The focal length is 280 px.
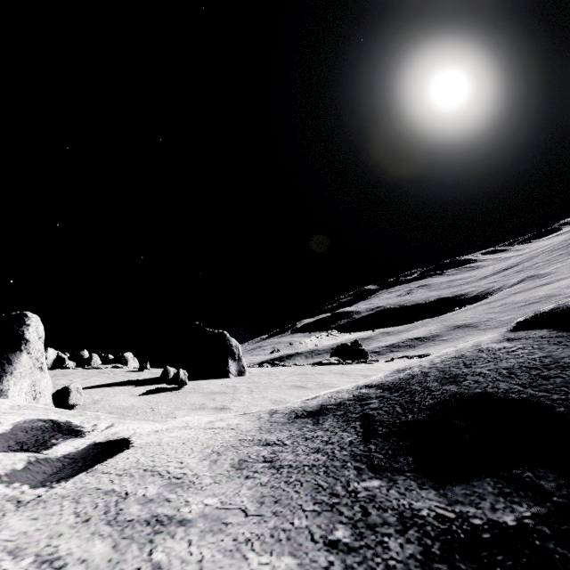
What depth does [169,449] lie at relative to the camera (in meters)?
2.61

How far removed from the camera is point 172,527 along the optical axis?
1702 millimetres

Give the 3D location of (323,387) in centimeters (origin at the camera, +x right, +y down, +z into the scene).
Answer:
(119, 316, 877)

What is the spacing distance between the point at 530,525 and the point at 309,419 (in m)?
1.88

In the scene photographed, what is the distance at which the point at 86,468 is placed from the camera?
2.29m

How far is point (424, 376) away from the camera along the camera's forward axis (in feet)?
10.1

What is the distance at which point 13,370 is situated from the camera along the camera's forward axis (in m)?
5.86

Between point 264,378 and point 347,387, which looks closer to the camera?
point 347,387

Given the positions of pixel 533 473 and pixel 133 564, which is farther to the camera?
pixel 533 473

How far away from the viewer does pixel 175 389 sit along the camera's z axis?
9555 millimetres

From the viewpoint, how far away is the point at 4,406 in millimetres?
3740

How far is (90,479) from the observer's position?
210 cm

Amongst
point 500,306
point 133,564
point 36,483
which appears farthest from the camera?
point 500,306

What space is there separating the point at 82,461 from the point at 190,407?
461cm

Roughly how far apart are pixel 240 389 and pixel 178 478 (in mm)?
7298

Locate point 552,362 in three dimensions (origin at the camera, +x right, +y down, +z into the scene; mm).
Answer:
(2401, 699, 2557)

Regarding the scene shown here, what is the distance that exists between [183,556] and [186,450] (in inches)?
44.1

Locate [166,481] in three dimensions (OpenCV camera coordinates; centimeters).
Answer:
(-88, 147, 213)

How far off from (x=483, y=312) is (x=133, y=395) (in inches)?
3123

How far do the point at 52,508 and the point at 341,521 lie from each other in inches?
70.1

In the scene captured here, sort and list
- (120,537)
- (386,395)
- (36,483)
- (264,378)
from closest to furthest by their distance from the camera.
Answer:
1. (120,537)
2. (36,483)
3. (386,395)
4. (264,378)

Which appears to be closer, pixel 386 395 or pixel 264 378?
pixel 386 395

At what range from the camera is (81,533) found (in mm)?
1615
